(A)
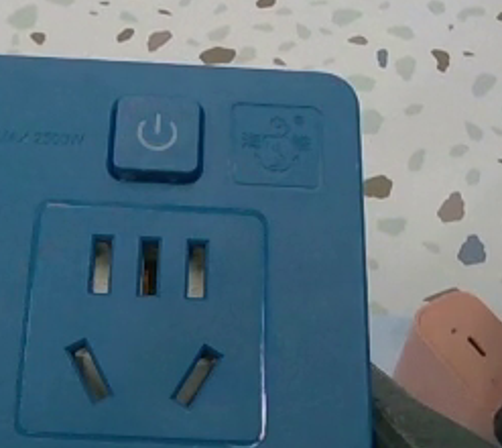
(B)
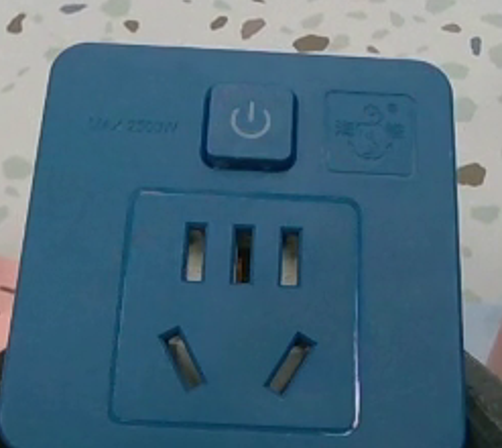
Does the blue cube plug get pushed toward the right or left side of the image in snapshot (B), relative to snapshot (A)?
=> right
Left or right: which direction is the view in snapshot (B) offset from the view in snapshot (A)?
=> left
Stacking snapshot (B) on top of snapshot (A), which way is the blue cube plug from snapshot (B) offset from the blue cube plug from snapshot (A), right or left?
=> right
